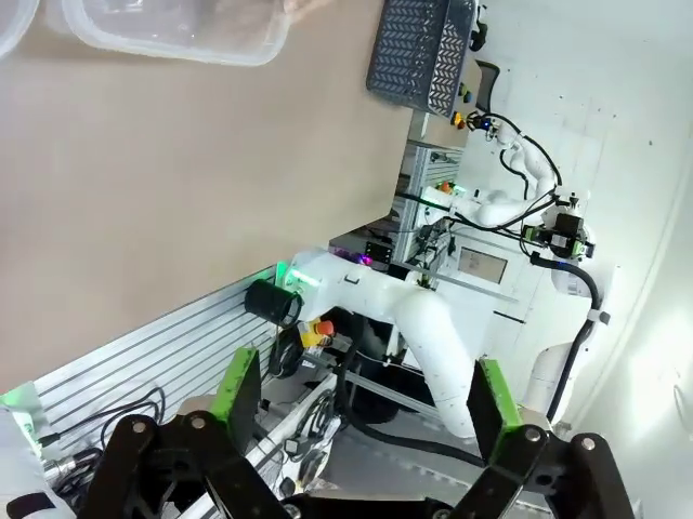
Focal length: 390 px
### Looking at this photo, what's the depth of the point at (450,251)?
3.13 m

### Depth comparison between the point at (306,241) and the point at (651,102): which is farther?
the point at (651,102)

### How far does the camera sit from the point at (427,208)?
2.02 m

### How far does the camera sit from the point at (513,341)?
3.37 m

